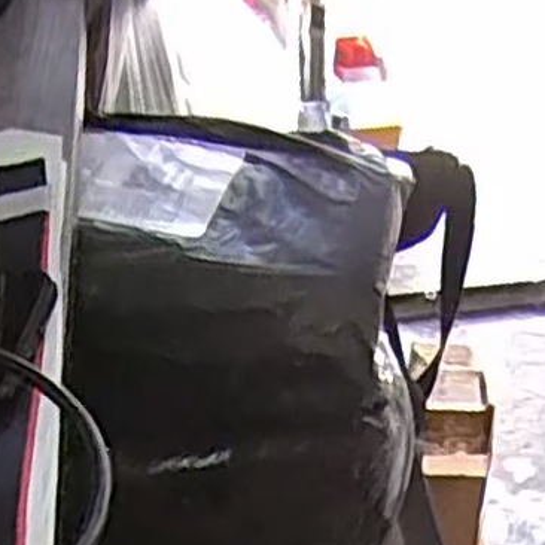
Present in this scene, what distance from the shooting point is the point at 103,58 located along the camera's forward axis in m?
0.738

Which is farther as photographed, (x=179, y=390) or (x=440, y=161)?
(x=440, y=161)

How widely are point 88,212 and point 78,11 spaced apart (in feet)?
0.663

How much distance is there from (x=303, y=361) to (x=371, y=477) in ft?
0.428

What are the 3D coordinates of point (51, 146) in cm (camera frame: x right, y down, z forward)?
(-11.0, -6.2, 54.4)

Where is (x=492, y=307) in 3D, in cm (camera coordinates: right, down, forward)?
(43.7, 6.9, 205.5)

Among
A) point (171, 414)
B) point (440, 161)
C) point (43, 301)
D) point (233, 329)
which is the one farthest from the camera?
point (440, 161)

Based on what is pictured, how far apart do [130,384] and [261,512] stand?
0.415ft

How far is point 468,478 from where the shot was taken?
3.912 ft

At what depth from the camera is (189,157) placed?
2.055ft

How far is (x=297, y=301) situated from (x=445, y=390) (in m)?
0.881

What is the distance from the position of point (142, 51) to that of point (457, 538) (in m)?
0.767

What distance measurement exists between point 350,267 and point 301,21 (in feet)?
3.564

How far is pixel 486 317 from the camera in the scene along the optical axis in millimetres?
2057

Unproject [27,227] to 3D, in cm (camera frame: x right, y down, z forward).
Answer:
(-11.3, -2.0, 50.1)

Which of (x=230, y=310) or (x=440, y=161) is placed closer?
(x=230, y=310)

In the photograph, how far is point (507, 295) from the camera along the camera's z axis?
2.073 meters

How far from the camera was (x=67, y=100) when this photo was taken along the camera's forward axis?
23.77 inches

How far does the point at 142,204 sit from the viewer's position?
1.913 feet

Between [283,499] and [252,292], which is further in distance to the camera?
[283,499]

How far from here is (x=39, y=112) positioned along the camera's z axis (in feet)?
1.941

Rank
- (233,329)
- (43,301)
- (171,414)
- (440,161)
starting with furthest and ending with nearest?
(440,161) > (171,414) > (233,329) > (43,301)

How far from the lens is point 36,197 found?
518mm
